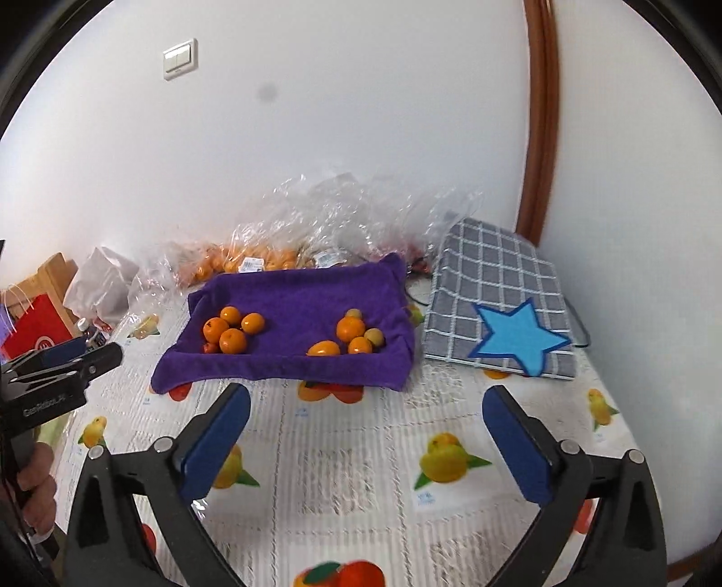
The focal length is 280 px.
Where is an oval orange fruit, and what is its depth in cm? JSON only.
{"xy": [231, 343], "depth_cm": 35.6}
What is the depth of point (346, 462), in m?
0.260
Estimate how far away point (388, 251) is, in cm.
50.8
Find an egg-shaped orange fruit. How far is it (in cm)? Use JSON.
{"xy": [349, 327], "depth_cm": 37.9}
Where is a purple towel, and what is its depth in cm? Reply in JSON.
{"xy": [302, 304], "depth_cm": 46.2}
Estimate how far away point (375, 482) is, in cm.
24.0
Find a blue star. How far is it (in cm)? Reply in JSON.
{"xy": [515, 335], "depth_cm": 36.5}
